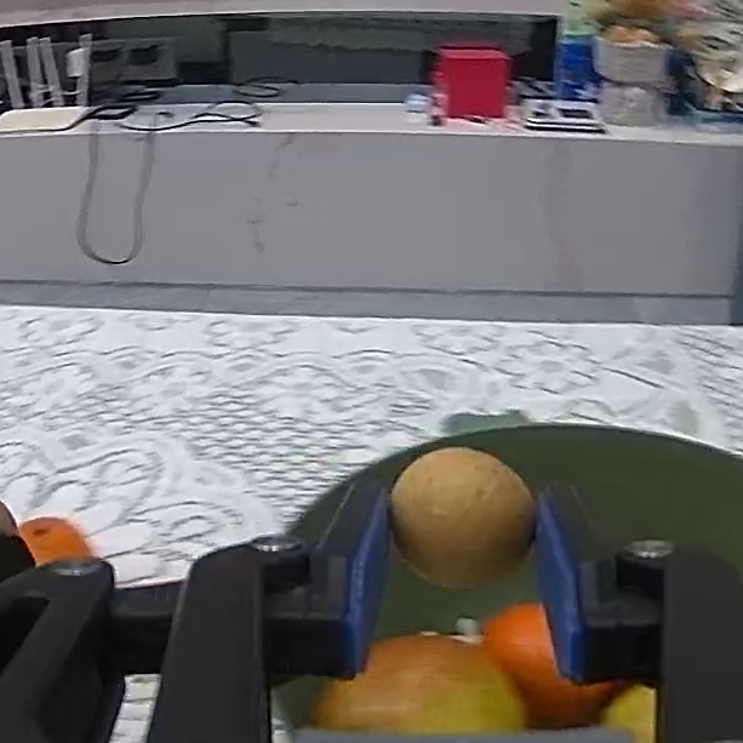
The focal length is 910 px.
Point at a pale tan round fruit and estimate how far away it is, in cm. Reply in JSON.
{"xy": [462, 506], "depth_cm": 13.7}
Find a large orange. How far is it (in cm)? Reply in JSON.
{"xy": [515, 638], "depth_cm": 28.6}
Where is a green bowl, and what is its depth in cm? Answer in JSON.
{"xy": [644, 484], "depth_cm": 33.3}
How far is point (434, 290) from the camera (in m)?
1.711
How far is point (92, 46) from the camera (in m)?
1.747
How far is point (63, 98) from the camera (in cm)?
175.2
